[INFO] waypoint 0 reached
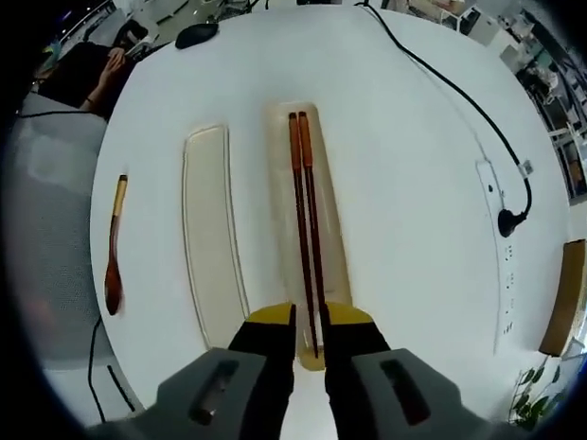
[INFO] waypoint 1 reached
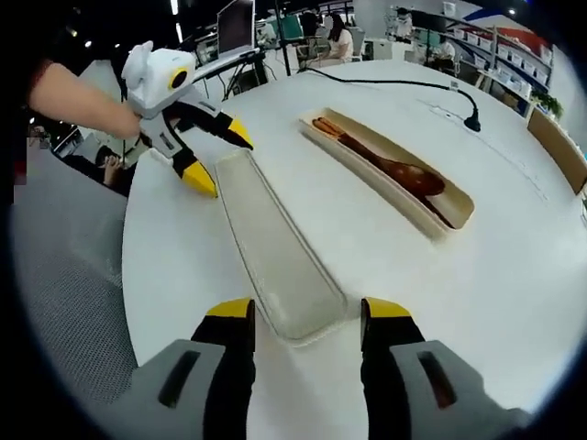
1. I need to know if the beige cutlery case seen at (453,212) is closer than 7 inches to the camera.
Yes
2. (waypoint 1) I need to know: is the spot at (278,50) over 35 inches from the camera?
Yes
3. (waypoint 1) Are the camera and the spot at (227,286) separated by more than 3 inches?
Yes
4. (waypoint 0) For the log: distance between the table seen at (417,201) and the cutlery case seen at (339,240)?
Roughly 3.5 inches.
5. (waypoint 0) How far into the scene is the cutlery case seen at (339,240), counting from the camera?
About 6.6 inches from the camera.
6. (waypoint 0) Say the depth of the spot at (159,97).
The spot at (159,97) sits about 8.6 inches away.
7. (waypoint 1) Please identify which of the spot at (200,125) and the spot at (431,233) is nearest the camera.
The spot at (431,233) is nearer.
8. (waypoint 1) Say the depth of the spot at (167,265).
I'd say 6.4 inches.
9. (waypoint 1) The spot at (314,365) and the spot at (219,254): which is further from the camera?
Probably the spot at (219,254).
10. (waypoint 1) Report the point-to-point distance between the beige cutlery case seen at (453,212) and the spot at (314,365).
Approximately 6.2 inches.
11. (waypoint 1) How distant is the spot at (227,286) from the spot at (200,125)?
About 8.0 inches apart.
